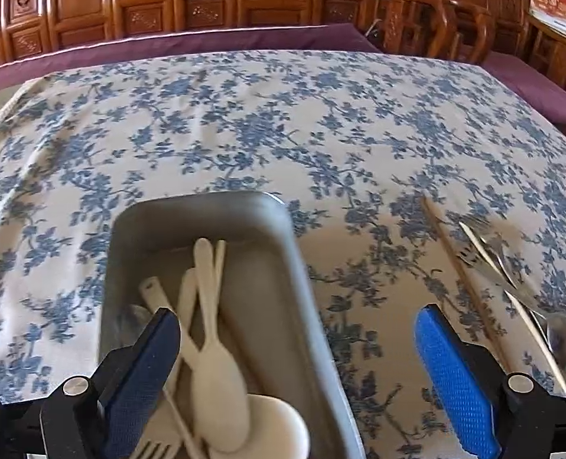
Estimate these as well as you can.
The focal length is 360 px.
Prompt: Find which of the point at (x=550, y=128) and the point at (x=20, y=255) lies farther from the camera.
Response: The point at (x=550, y=128)

Prompt: which one closer to camera, the point at (x=83, y=356) or the point at (x=389, y=127)?
Response: The point at (x=83, y=356)

Prompt: Is the point at (x=134, y=51) in front of the point at (x=52, y=91), as seen from the camera?
Response: No

Prompt: What's the depth to the point at (x=333, y=284)?
Response: 27 cm

